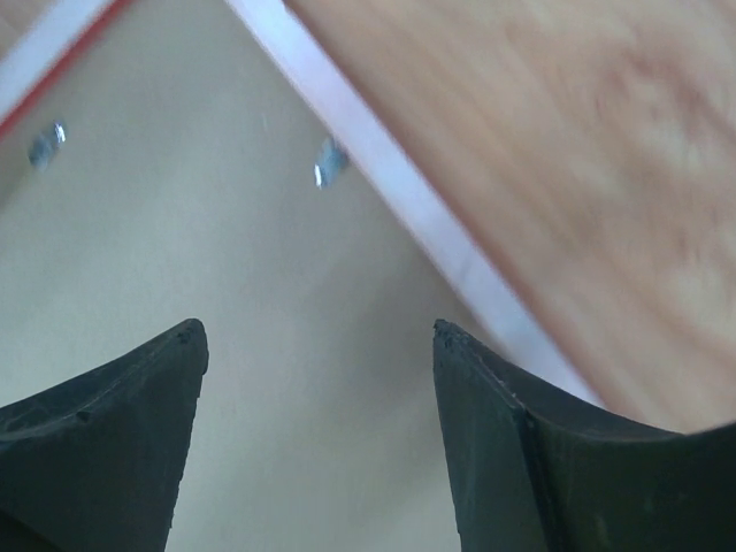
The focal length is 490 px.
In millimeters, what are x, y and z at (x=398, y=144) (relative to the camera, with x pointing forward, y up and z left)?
(193, 51, -11)

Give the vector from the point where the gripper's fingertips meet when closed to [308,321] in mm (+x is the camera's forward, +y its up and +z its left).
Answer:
(56, -2, 8)

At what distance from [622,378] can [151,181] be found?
20.9 cm

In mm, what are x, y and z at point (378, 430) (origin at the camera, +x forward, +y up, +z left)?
(211, -66, -4)

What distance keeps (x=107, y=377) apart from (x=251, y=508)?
15.7 centimetres

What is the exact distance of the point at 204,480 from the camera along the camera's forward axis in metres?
0.223

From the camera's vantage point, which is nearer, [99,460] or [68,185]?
[99,460]

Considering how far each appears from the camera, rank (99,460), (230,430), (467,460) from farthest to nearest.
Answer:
1. (230,430)
2. (467,460)
3. (99,460)

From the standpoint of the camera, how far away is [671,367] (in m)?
0.203

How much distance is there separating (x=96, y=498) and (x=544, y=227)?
6.80 inches

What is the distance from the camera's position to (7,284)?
214 mm

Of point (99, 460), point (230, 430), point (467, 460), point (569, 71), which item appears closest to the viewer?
point (99, 460)

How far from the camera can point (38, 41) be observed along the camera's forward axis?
181 millimetres

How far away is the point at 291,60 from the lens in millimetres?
187

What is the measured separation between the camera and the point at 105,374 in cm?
9.6

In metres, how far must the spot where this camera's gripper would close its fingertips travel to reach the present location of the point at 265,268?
0.062

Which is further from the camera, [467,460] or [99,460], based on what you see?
[467,460]

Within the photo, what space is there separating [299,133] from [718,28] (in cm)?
15.3

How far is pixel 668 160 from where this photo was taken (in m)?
0.189

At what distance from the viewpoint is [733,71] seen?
182 millimetres

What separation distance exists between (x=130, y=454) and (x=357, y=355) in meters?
0.120

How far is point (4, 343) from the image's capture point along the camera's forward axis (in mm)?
220

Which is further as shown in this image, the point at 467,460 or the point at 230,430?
the point at 230,430

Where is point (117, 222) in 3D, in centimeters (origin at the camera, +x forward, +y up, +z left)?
(20.3, 2.3, 10.7)

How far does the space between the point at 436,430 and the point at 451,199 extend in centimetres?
9.6

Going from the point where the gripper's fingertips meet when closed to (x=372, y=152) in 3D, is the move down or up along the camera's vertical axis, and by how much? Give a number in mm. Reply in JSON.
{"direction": "up", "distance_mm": 65}

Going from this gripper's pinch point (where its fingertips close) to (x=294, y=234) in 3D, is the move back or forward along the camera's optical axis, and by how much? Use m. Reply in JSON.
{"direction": "forward", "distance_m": 0.050}
